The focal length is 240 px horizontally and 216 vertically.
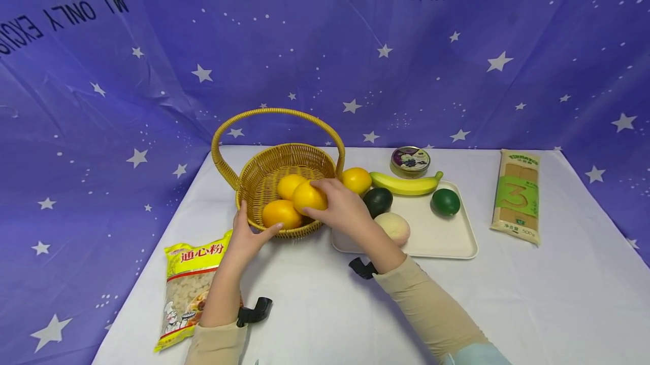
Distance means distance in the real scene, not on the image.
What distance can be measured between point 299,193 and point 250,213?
16.3cm

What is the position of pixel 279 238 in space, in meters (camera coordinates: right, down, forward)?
(-0.105, 0.138, 0.529)

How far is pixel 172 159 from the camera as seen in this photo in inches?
22.22

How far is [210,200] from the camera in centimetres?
59.7

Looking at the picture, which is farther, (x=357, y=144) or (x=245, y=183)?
(x=357, y=144)

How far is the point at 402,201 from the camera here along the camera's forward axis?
1.866 ft

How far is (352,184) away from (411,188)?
14.5 cm

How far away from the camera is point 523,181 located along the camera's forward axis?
1.908ft

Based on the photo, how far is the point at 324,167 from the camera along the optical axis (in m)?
0.61

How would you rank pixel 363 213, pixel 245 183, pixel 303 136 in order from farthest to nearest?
pixel 303 136 > pixel 245 183 > pixel 363 213

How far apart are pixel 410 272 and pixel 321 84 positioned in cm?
47.3

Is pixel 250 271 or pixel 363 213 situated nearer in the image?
pixel 363 213

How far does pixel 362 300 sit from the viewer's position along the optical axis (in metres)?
0.44

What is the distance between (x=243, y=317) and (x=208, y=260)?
0.14 metres

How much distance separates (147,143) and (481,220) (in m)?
0.74

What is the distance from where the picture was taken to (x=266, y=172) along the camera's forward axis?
63.8 cm

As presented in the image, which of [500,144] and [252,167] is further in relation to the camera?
[500,144]

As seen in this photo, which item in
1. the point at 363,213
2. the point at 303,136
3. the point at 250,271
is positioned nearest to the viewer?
the point at 363,213

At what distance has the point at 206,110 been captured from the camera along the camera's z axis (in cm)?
60.0

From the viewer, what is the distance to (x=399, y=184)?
570mm

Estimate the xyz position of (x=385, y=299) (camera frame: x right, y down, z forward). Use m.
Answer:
(0.109, 0.240, 0.442)

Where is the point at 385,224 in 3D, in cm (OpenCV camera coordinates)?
(11.7, 9.1, 47.0)

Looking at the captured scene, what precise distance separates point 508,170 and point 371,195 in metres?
0.38
